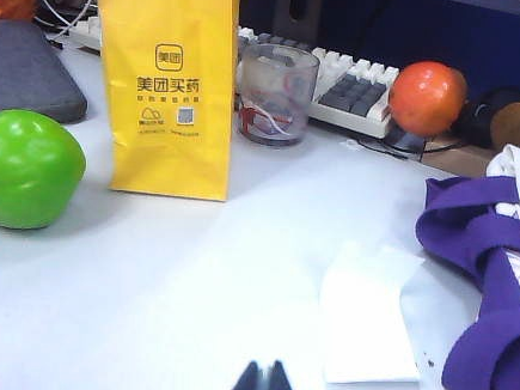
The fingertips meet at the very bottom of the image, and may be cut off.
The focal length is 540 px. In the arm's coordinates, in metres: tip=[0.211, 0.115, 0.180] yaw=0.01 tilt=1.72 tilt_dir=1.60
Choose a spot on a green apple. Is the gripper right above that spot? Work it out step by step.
Green apple: at (19, 168)
Where the gripper would land: below the picture
Offset right in the picture ≈ -0.170 m
Offset up in the picture ≈ 0.242 m
Picture right, in the arm's axes = (cos(yaw), sin(yaw)) = (cos(0.01), sin(0.01)) = (1.000, 0.010)
Picture up, in the arm's axes = (-sin(yaw), cos(yaw)) = (-0.010, 1.000)
Move = offset right * picture right + offset up * picture up = -0.170 * (1.000, 0.010) + 0.242 * (-0.010, 1.000) = (-0.172, 0.240) m
Target = tip + move = (0.211, 0.115) + (-0.172, 0.240) = (0.039, 0.355) m
Length of the move = sqrt((-0.172)^2 + 0.240^2) = 0.295 m
Lined up (within 0.02 m)? 0.295 >= 0.02, so no
